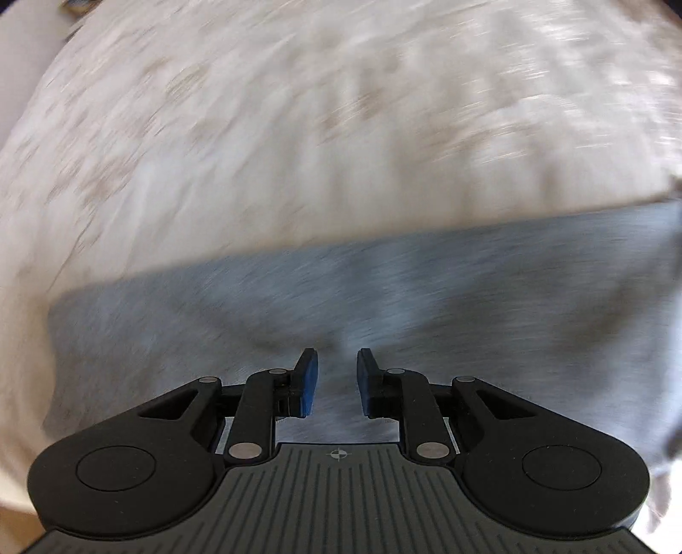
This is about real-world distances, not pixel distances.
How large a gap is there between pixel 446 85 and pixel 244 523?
271 mm

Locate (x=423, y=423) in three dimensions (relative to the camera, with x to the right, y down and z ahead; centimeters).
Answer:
(2.1, 3.4, 7.1)

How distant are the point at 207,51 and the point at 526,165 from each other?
30.5 cm

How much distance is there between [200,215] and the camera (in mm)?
198

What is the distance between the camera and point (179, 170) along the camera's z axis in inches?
8.05

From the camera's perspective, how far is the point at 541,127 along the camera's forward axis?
0.18 metres

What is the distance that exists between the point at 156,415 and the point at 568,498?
0.10 meters

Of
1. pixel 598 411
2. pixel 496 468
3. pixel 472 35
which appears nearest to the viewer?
pixel 496 468

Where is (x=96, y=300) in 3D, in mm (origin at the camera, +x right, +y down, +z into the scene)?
(-186, 10, 192)

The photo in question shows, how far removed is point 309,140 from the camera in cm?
20.2

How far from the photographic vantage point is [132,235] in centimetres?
19.6

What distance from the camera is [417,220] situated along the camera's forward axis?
0.18m

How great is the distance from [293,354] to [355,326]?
0.127 ft

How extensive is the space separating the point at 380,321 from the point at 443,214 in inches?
2.98

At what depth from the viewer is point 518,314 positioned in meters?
0.16

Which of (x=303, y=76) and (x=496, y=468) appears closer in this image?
(x=496, y=468)

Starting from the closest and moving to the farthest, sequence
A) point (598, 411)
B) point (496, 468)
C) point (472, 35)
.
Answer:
point (496, 468) → point (598, 411) → point (472, 35)

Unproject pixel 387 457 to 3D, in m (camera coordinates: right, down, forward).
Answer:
(0.010, 0.036, 0.061)

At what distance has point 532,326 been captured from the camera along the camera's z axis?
159 mm

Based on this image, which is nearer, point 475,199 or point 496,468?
point 496,468

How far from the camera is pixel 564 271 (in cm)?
16.1

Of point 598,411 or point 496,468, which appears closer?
point 496,468

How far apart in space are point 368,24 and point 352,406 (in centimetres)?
32.0
